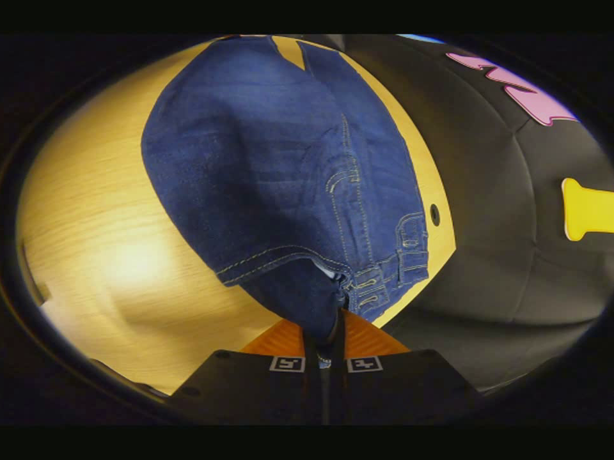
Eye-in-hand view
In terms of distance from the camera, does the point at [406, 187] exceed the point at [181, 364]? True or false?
True
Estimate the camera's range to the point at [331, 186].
20.9 cm
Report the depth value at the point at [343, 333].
10.4 cm
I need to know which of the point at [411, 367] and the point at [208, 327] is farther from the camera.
The point at [208, 327]
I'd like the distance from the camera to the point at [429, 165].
43.5 cm
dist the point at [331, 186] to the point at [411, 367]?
19.1 cm
